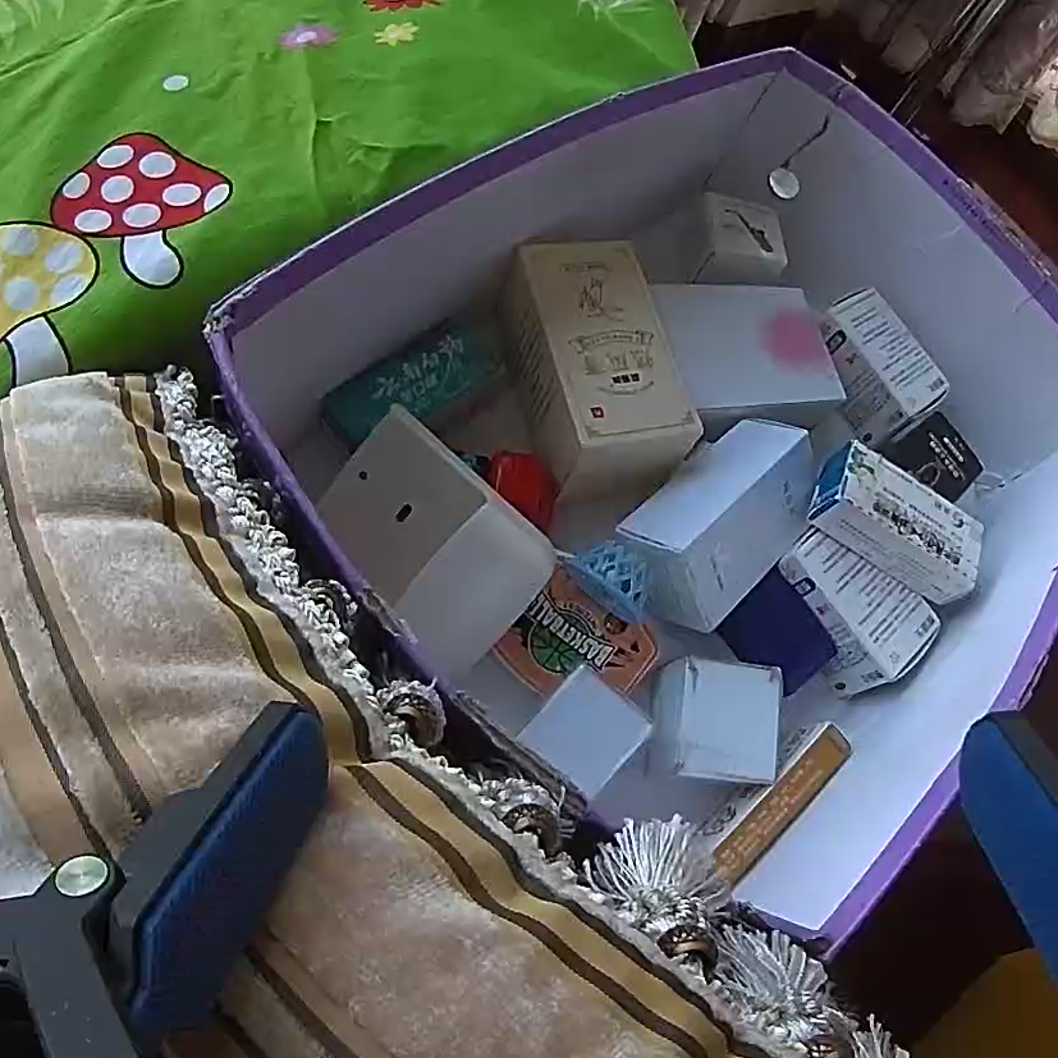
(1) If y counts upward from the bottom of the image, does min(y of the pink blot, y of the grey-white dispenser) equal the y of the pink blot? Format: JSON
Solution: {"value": "no"}
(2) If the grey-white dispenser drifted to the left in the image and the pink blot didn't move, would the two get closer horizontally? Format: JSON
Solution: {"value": "no"}
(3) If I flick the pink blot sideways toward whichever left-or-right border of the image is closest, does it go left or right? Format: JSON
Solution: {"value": "right"}
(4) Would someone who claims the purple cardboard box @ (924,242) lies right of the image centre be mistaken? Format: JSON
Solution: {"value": "no"}
